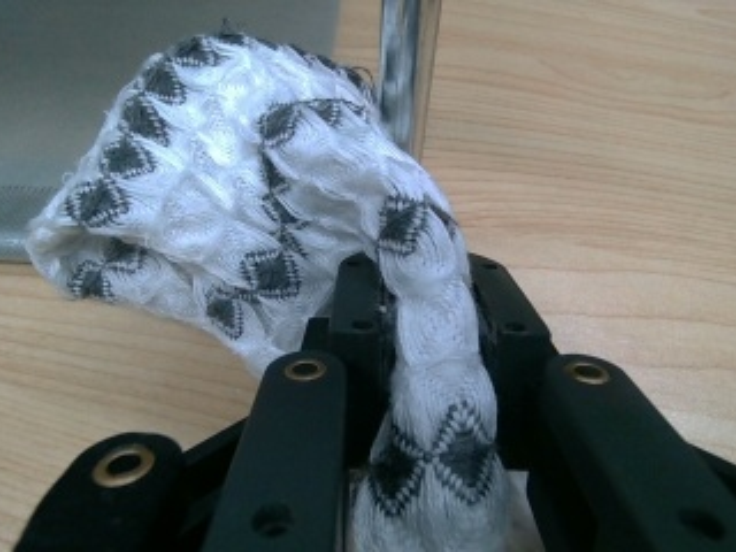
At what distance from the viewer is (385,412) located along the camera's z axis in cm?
7.9

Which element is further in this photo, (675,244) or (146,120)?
(675,244)

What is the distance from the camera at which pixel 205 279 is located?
0.096m

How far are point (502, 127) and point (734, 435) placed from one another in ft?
0.404

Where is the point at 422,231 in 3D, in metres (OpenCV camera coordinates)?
(0.009, -0.008, 0.085)

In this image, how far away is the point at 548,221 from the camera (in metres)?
0.163

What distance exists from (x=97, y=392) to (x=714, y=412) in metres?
0.163

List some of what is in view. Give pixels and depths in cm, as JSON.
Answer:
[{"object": "chrome post", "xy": [408, 58], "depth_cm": 9.9}]

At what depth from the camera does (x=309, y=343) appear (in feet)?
0.278

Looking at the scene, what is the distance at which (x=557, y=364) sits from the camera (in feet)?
0.245

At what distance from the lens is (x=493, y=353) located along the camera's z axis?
80mm

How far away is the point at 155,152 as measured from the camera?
9.1 cm

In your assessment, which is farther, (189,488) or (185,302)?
(185,302)

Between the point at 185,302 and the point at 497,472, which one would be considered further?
the point at 185,302

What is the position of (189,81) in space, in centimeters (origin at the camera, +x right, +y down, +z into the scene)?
(-3.4, -3.7, 9.4)

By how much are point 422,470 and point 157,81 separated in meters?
0.083

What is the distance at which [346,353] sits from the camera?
7.9cm

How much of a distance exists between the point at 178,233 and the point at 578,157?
0.146 metres
